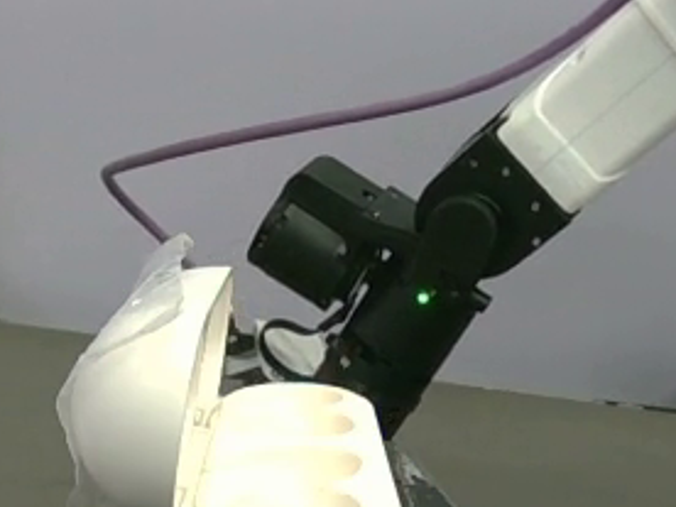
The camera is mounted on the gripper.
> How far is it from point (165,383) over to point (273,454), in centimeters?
1.9 centimeters
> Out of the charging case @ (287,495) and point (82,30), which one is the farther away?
Point (82,30)
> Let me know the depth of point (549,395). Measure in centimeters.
78.4 centimeters
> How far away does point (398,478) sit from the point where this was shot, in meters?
0.129 meters
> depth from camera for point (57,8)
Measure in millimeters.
860 millimeters
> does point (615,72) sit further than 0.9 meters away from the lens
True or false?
False
